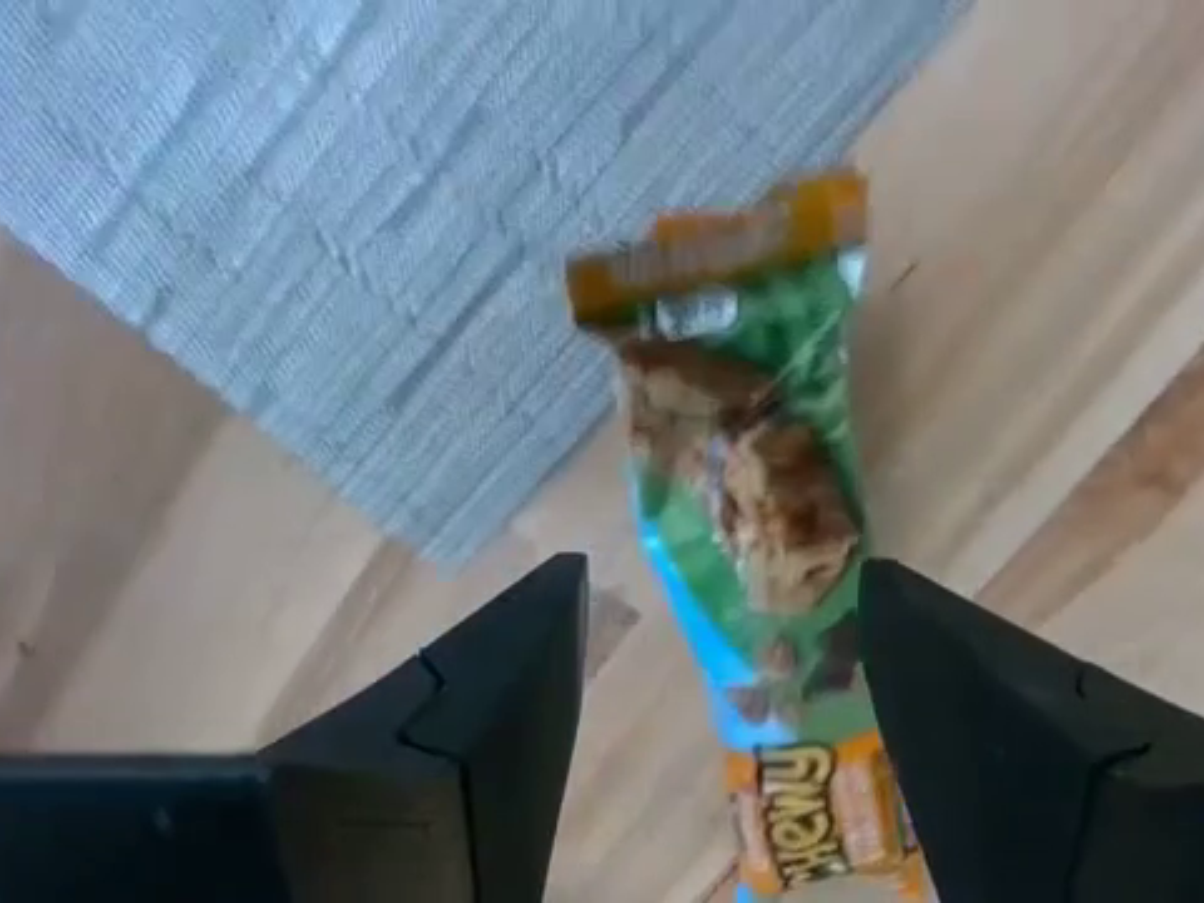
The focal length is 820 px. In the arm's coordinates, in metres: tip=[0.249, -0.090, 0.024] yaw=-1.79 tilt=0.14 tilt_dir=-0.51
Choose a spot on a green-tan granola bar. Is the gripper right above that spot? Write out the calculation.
Green-tan granola bar: pixel (738, 452)
Spot straight below the gripper: (735, 594)
Error right in the picture ≈ 0.000 m
Error up in the picture ≈ 0.020 m
Picture right, in the arm's axes = (cos(yaw), sin(yaw)) = (cos(-1.79), sin(-1.79)) = (-0.217, -0.976)
Picture up, in the arm's axes = (-sin(yaw), cos(yaw)) = (0.976, -0.217)
Move = error right × picture right + error up × picture up = 0.000 × (-0.217, -0.976) + 0.020 × (0.976, -0.217) = (0.020, -0.004) m
Target = tip + move = (0.249, -0.090) + (0.020, -0.004) = (0.269, -0.094) m
Distance to move = √(0.020² + (-0.004)²) = 0.02040 m
Lined up (within 0.02 m)? 0.02040 ≥ 0.02, so no
